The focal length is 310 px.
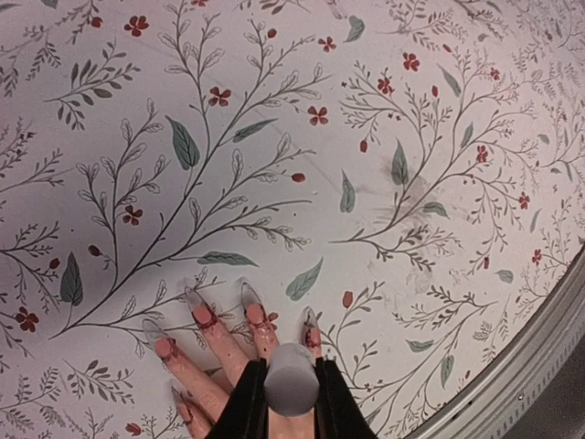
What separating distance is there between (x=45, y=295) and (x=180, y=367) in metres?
0.100

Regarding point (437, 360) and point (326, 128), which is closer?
point (326, 128)

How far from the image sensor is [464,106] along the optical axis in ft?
0.715

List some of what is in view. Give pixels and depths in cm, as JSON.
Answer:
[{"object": "metal rail", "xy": [539, 366], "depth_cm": 25.7}]

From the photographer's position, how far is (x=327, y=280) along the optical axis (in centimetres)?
19.3

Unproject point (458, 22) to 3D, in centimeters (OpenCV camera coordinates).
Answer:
(15.4, -17.6, 21.9)

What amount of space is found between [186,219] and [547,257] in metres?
0.343

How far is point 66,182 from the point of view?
155 mm

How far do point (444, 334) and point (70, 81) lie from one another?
326mm

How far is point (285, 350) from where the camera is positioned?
0.311 ft

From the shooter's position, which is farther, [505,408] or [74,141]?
[505,408]

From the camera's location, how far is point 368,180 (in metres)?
0.198

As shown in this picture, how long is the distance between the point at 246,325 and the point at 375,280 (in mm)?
89

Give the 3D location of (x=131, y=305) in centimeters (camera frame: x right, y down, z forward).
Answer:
(-9.5, 5.4, 16.5)

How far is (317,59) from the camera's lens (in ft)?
0.619

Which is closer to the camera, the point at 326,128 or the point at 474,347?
the point at 326,128

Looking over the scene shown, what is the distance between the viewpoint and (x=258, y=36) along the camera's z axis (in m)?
0.180

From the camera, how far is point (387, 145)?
201 mm
